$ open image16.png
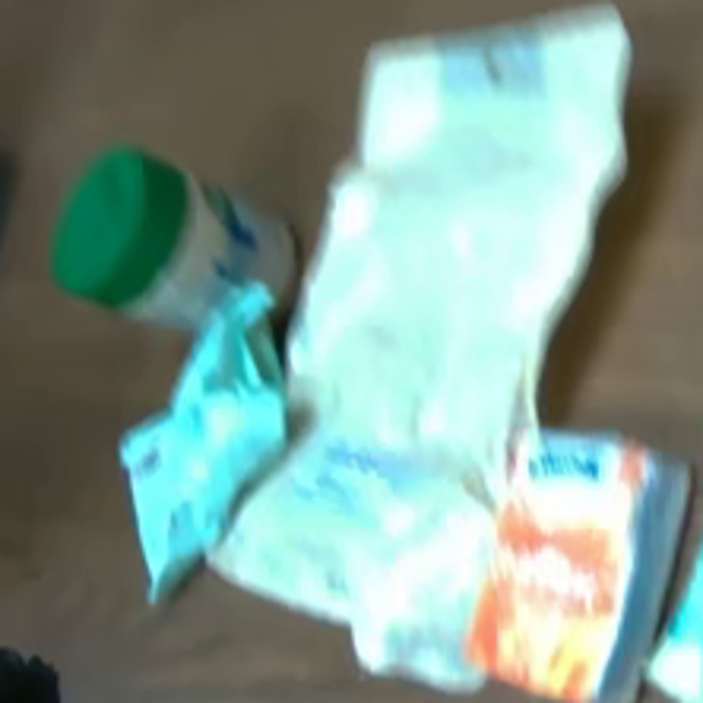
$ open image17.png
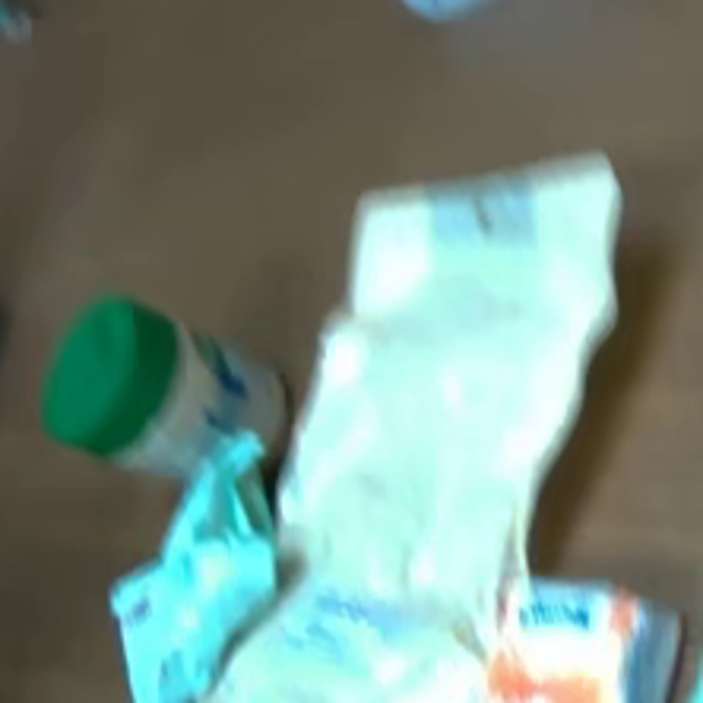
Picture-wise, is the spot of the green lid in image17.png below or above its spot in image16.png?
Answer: below
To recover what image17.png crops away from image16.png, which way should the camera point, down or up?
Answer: down
